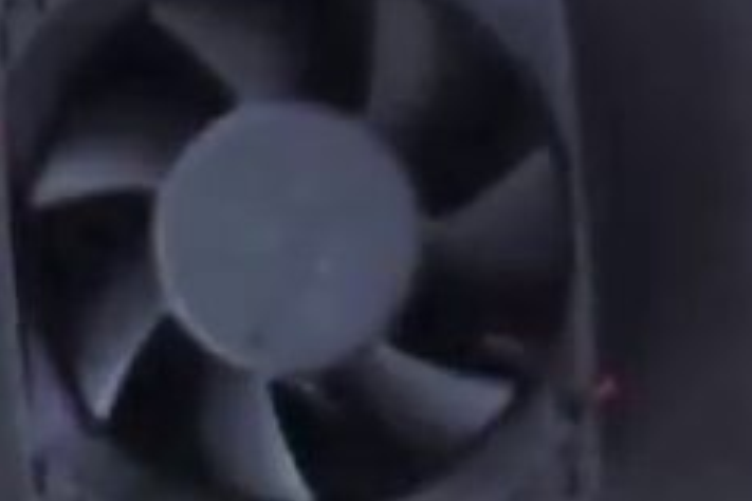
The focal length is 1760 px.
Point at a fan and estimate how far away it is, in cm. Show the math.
Pixel: (296, 229)
Edge pixels: (24, 257), (568, 216)
Apparent size = √((568 − 24)² + (257 − 216)²) = 546 px
Actual size ≈ 8.7 cm
Depth = focal length × actual size ÷ apparent size = 1760 × 8.7 ÷ 546 = 28.0 cm
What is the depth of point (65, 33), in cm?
27.0
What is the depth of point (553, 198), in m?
0.271
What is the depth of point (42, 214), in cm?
27.1
